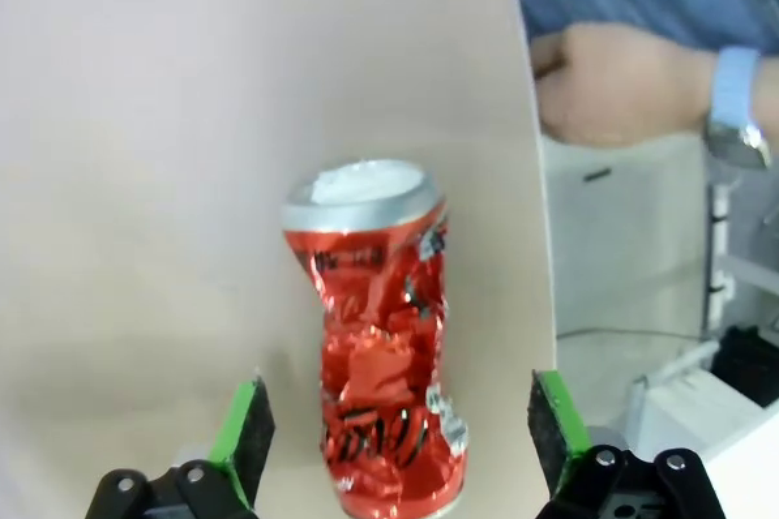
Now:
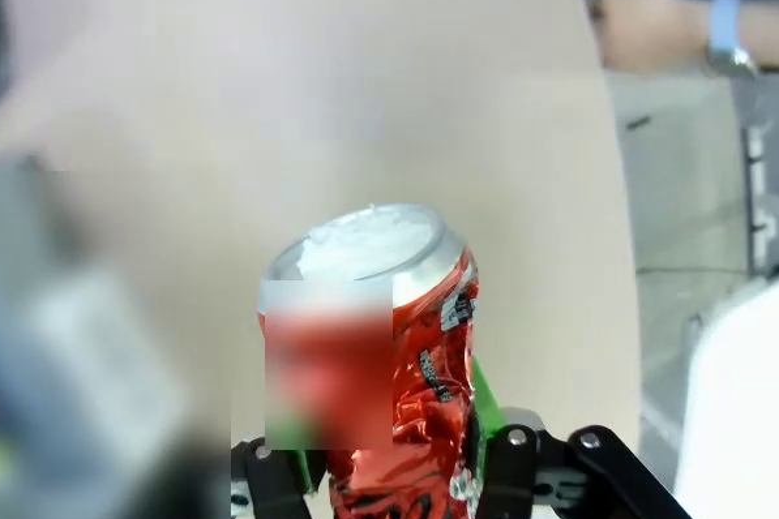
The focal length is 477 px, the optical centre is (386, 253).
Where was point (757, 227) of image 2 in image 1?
[715, 288]
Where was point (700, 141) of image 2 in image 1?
[662, 198]
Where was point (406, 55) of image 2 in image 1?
[221, 184]
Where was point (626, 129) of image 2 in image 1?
[582, 181]
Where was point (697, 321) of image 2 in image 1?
[643, 383]
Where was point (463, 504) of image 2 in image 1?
moved
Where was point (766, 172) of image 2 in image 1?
[729, 232]
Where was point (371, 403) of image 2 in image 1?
moved
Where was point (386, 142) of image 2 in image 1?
[192, 315]
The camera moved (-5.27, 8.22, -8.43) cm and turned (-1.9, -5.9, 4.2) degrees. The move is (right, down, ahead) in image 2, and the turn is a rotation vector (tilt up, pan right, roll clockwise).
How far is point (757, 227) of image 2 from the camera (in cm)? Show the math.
In image 1: (715, 288)
Lens distortion: too large to triangulate
Depth ~ 130.8 cm
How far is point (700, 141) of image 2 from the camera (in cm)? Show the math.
In image 1: (662, 198)
Lens distortion: too large to triangulate
Depth ~ 122.3 cm
